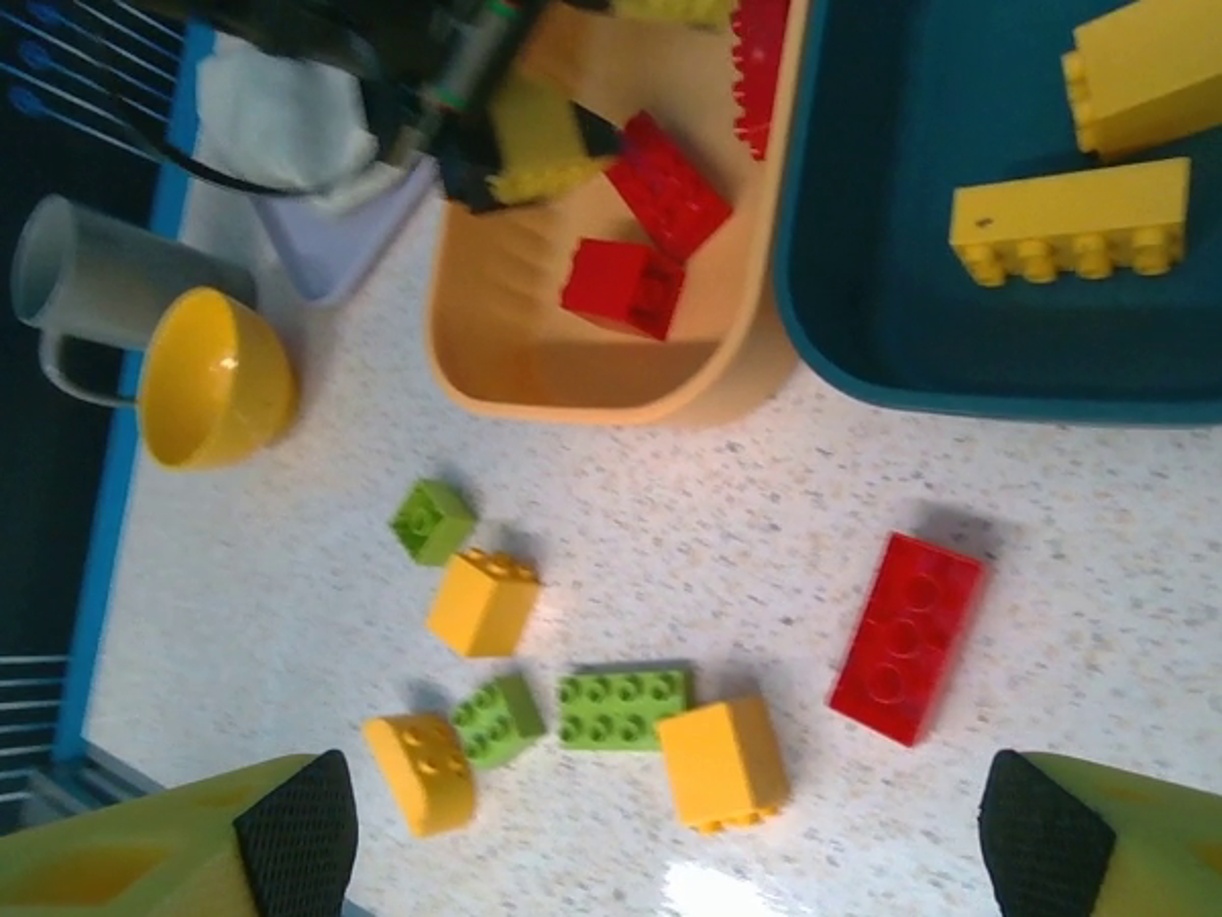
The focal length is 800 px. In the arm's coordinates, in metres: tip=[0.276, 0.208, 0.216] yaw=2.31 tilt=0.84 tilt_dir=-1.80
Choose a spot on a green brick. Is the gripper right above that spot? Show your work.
Green brick: at (614, 712)
Spot straight below the gripper: (1004, 703)
Gap right in the picture ≈ -0.151 m
Gap up in the picture ≈ -0.006 m
Picture right, in the arm's axes = (cos(yaw), sin(yaw)) = (cos(2.31), sin(2.31)) = (-0.674, 0.739)
Picture up, in the arm's axes = (-sin(yaw), cos(yaw)) = (-0.739, -0.674)
Move = gap right × picture right + gap up × picture up = -0.151 × (-0.674, 0.739) + (-0.006) × (-0.739, -0.674) = (0.106, -0.108) m
Target = tip + move = (0.276, 0.208) + (0.106, -0.108) = (0.382, 0.100) m
Length of the move = √(0.106² + (-0.108)²) = 0.151 m
Lined up (within 0.02 m)? 0.151 ≥ 0.02, so no
